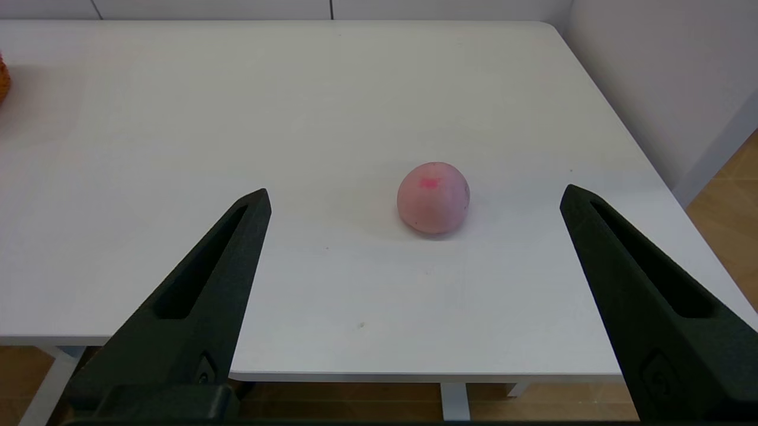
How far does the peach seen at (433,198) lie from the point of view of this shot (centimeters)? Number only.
28.4

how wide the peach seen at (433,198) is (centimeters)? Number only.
5.7

